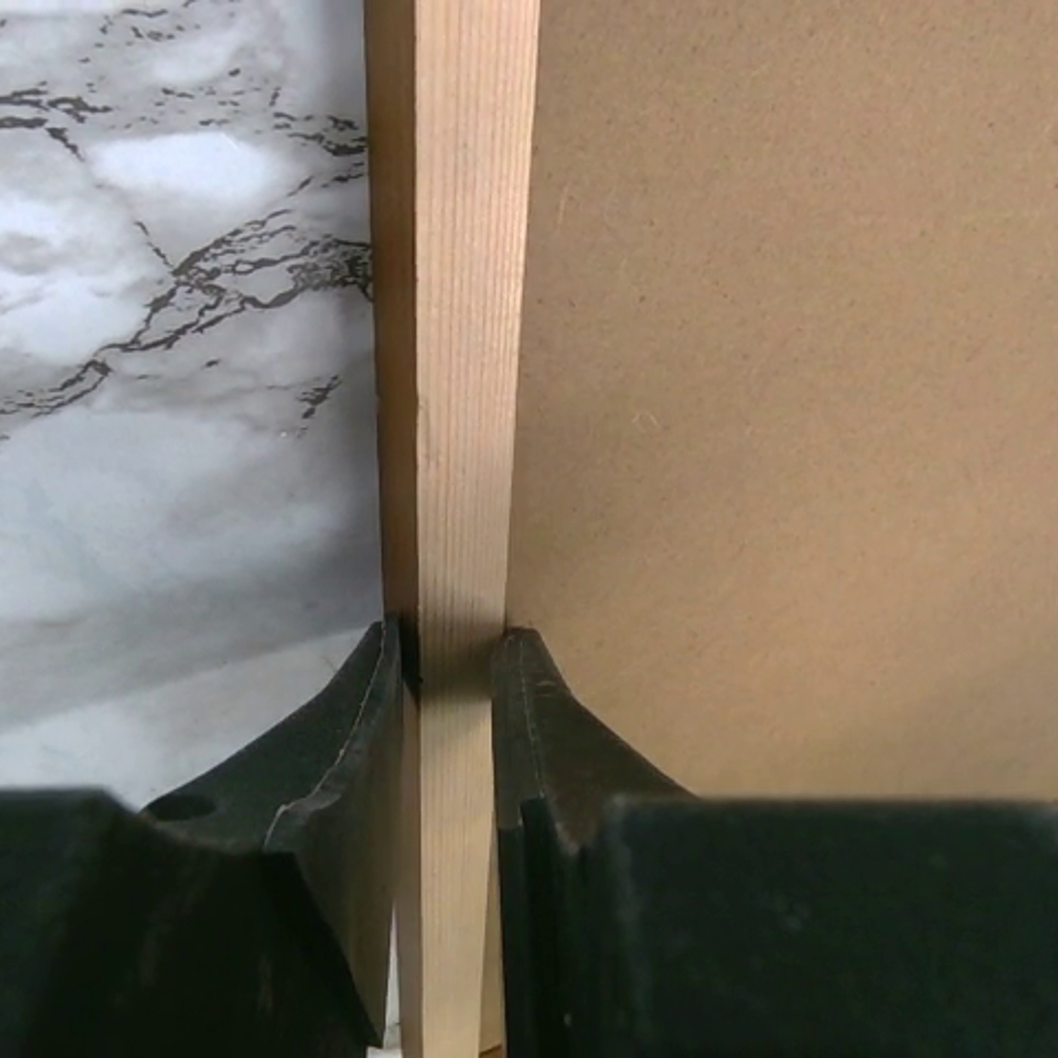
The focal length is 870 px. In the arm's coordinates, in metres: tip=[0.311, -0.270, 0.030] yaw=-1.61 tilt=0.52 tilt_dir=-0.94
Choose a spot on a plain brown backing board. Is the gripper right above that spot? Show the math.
Plain brown backing board: pixel (856, 501)
Where the gripper would land: (460, 648)
Offset right in the image ≈ 0.086 m
Offset up in the image ≈ 0.009 m
Image right, in the arm's axes = (cos(yaw), sin(yaw)) = (cos(-1.61), sin(-1.61)) = (-0.039, -0.999)
Image up, in the arm's axes = (-sin(yaw), cos(yaw)) = (0.999, -0.039)
Move = offset right × image right + offset up × image up = 0.086 × (-0.039, -0.999) + 0.009 × (0.999, -0.039) = (0.006, -0.086) m
New position = tip + move = (0.311, -0.270) + (0.006, -0.086) = (0.317, -0.356) m
Distance to move = √(0.006² + (-0.086)²) = 0.086 m
Lined up (within 0.02 m)? 0.086 ≥ 0.02, so no
